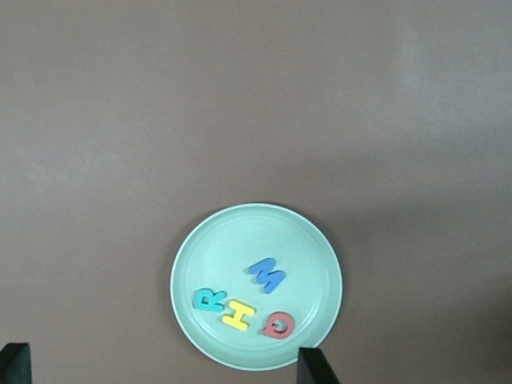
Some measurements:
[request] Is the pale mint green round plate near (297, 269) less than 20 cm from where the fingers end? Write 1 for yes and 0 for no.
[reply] 0
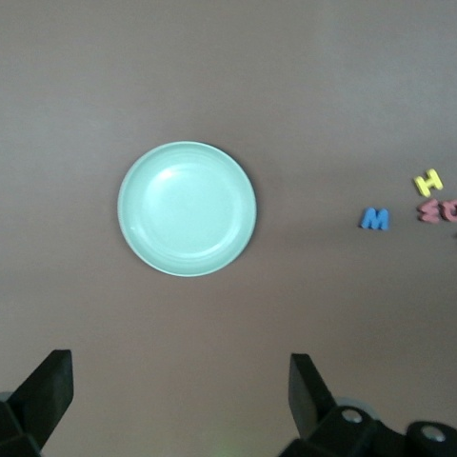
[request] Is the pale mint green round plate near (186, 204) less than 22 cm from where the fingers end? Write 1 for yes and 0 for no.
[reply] 0
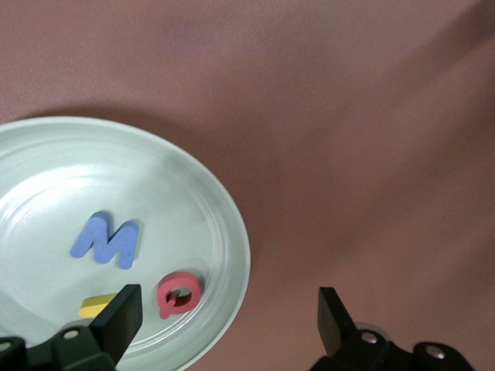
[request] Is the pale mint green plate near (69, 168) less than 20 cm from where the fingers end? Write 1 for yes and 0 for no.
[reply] 1
